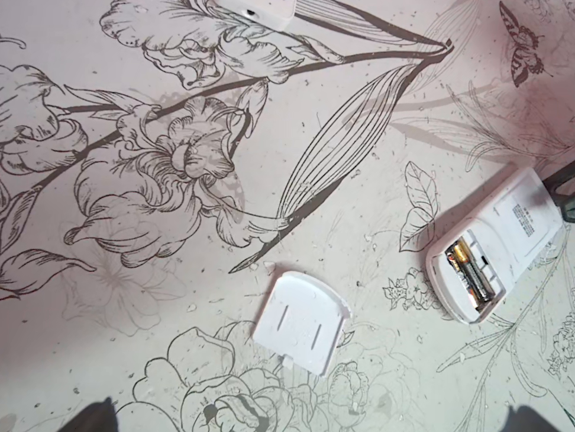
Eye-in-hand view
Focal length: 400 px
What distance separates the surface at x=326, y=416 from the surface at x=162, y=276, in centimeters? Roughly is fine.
12 cm
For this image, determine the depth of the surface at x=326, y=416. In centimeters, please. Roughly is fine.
23 cm
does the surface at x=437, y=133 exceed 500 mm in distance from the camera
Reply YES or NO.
NO
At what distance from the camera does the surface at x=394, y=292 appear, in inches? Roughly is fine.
10 in
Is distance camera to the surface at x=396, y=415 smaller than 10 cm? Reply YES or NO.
NO
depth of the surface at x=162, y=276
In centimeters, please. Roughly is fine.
21 cm
